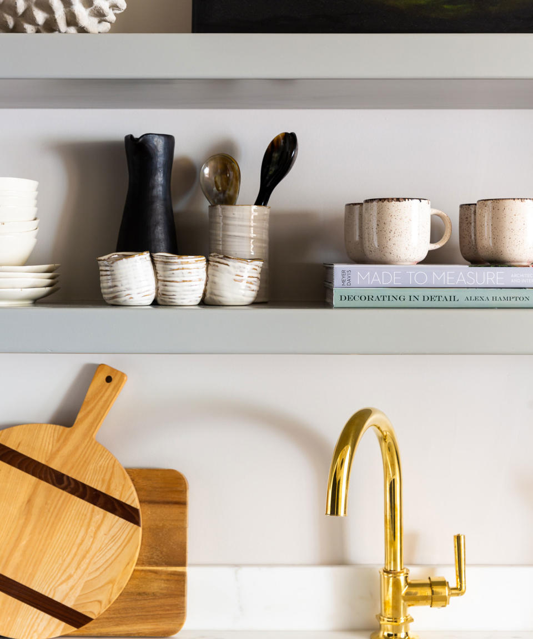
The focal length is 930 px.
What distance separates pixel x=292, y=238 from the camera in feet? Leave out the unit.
4.5

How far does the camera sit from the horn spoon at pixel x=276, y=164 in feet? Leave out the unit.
4.3

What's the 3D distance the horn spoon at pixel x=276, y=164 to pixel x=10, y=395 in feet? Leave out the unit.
1.7

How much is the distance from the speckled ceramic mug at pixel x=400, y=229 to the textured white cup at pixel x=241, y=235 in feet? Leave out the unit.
0.7

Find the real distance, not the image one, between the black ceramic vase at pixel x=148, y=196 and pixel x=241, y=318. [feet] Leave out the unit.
0.8

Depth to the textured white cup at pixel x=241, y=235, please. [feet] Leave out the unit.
4.2

